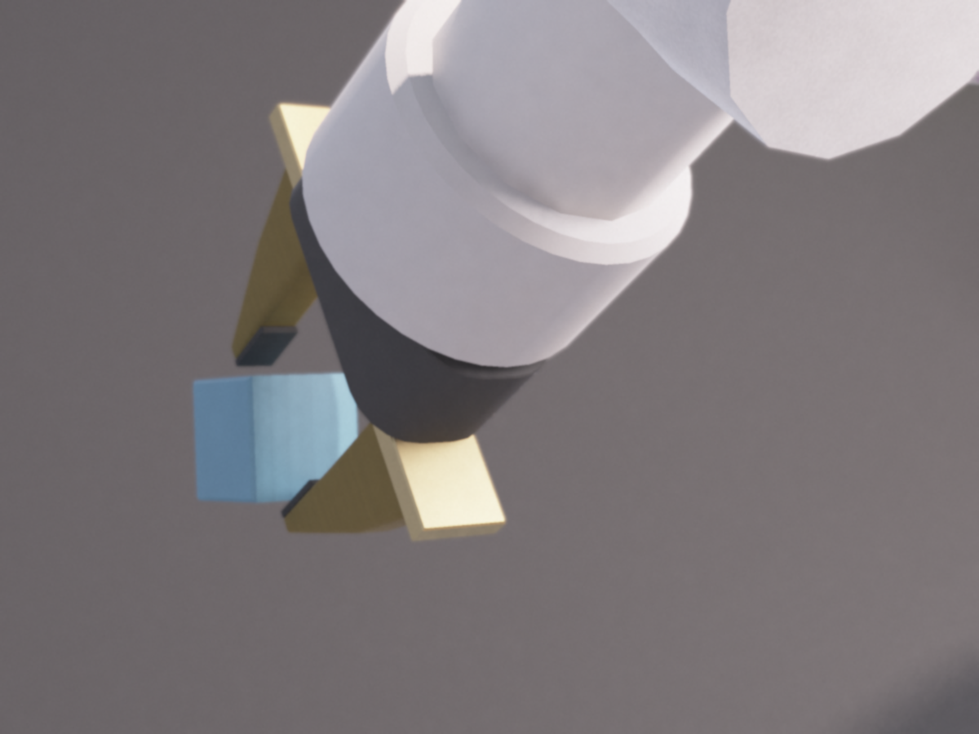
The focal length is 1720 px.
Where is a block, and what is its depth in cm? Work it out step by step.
Pixel: (268, 434)
Edges: (273, 375), (278, 501)
Size in pixels = √((278 - 273)² + (501 - 375)²) = 126 px
Physical size ≈ 3.2 cm
Depth = focal length · physical size / size in pixels = 1720 · 3.2 / 126 = 43.7 cm
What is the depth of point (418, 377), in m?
0.37
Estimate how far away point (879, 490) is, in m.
0.73
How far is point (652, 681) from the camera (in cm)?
64.9
